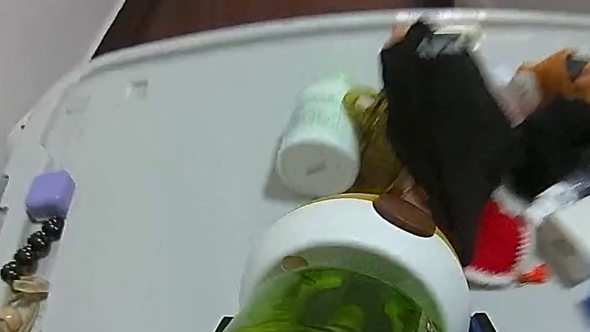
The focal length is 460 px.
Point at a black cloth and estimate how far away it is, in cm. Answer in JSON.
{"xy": [450, 133], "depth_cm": 22.3}
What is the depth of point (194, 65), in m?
0.364
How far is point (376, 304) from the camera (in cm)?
8.4
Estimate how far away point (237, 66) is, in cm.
36.2
